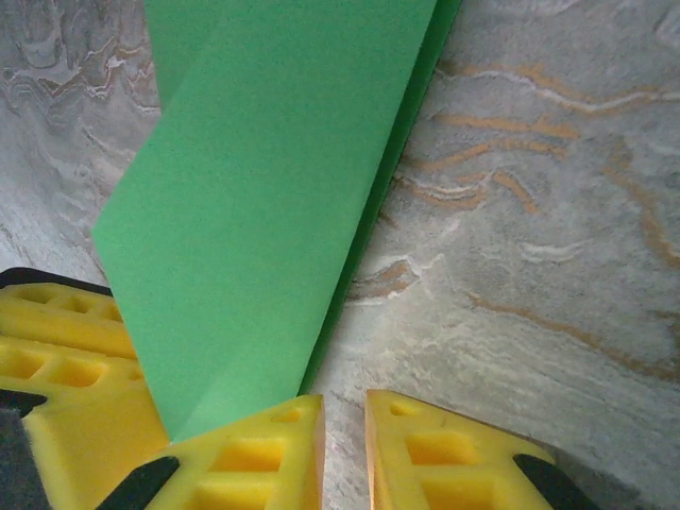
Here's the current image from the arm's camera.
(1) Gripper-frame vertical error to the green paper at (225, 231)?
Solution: Up: 3.6 centimetres
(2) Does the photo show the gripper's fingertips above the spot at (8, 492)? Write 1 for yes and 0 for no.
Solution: 1
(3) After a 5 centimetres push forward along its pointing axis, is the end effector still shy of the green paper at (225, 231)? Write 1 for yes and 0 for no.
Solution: 0
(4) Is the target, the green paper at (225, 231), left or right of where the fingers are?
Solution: Left
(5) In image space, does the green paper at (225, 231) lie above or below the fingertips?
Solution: Above
